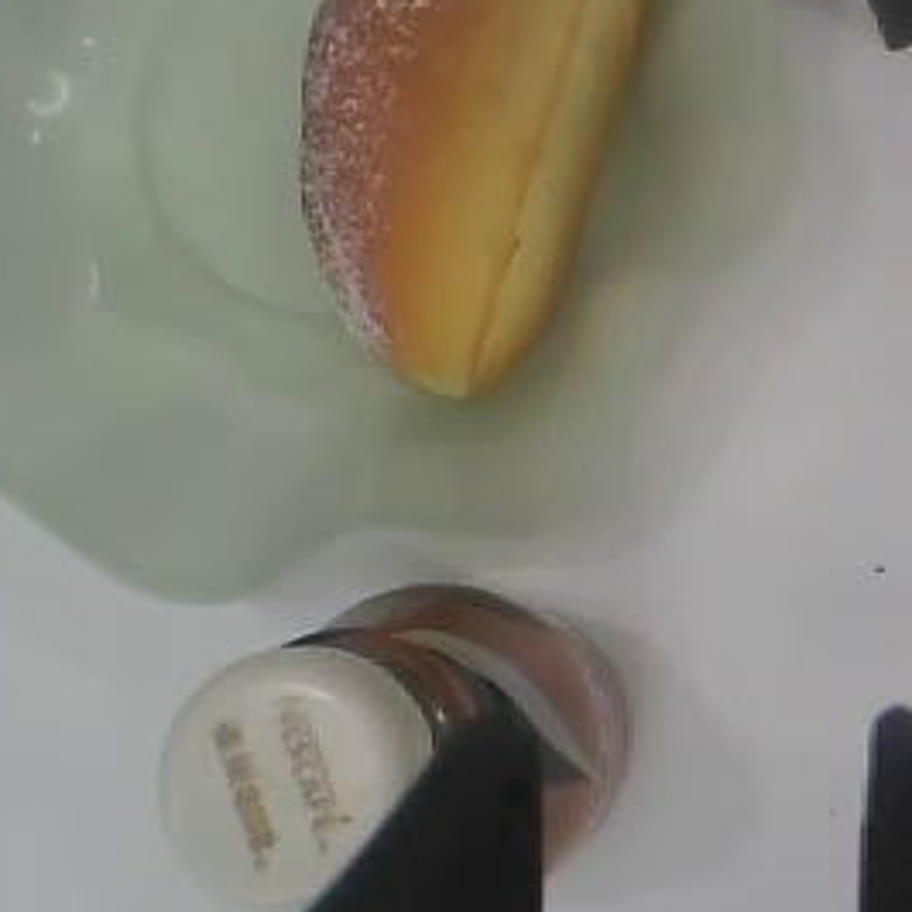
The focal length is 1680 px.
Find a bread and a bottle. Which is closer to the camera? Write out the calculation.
Bread: pixel (471, 53), depth ≈ 32.7 cm
Bottle: pixel (303, 742), depth ≈ 20.3 cm
Depths: 20.3 < 32.7
Closer: bottle
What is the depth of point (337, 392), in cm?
37.3
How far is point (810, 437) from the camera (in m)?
0.37
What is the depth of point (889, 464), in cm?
36.9
